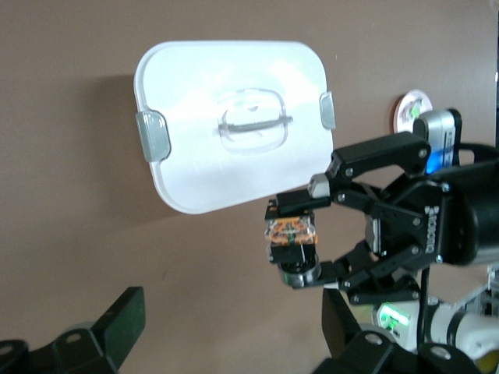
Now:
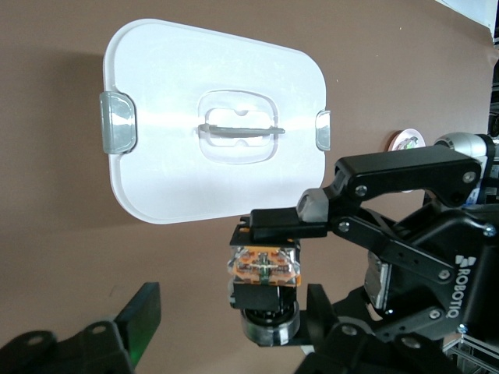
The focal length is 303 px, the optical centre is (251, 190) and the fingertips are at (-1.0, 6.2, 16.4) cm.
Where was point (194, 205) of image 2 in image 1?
[225, 194]
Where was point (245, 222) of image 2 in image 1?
[272, 203]
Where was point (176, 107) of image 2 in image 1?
[198, 114]
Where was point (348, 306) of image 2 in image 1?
[355, 255]
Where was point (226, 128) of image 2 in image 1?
[242, 126]
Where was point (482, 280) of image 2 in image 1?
[445, 222]
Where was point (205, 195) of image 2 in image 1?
[233, 184]
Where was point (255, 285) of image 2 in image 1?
[285, 246]
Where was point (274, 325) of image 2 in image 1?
[302, 271]
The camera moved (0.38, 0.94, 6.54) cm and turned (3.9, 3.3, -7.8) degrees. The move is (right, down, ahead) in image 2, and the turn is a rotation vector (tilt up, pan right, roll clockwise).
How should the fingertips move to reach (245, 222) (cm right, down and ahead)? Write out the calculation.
In image 1: (272, 203)
Lens distortion: small
Without the rotation = (272, 203) rotated by (-3.9, -3.3, 7.8) degrees = (251, 225)
Parallax in x = 251 - 245 = 6 px, too small to triangulate
Depth ≈ 16.5 cm
Right of the camera = (x - centre x) * depth / focal length = (245 - 251) * 16.5 / 303 = -0.3 cm
Down from the camera = (y - centre y) * depth / focal length = (222 - 190) * 16.5 / 303 = 1.7 cm
Offset = (right, down, depth) - fingertips = (-0.3, 1.7, 16.5) - (-1.0, 6.2, 16.4) = (0.7, -4.5, 0.1) cm
If I closed now, would that point be between the fingertips? no
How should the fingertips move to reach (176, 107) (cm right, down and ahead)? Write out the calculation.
In image 1: (198, 114)
Lens distortion: small
Without the rotation = (198, 114) rotated by (-3.9, -3.3, 7.8) degrees = (190, 127)
Parallax in y = 127 - 107 = 20 px
Pixels from centre = 127 - 190 = -63 px
Depth = (focal length * move down - pixels from centre * move ahead) / parallax = (303 * 0.94 - (-63) * 6.54) / 20 = (284.82 - (-412.02)) / 20 = 696.84 / 20 = 34.8 cm
Right of the camera = (x - centre x) * depth / focal length = (176 - 251) * 34.8 / 303 = -8.6 cm
Down from the camera = (y - centre y) * depth / focal length = (107 - 190) * 34.8 / 303 = -9.5 cm
Offset = (right, down, depth) - fingertips = (-8.6, -9.5, 34.8) - (-1.0, 6.2, 16.4) = (-7.6, -15.7, 18.4) cm
If I closed now, would that point be between the fingertips? no
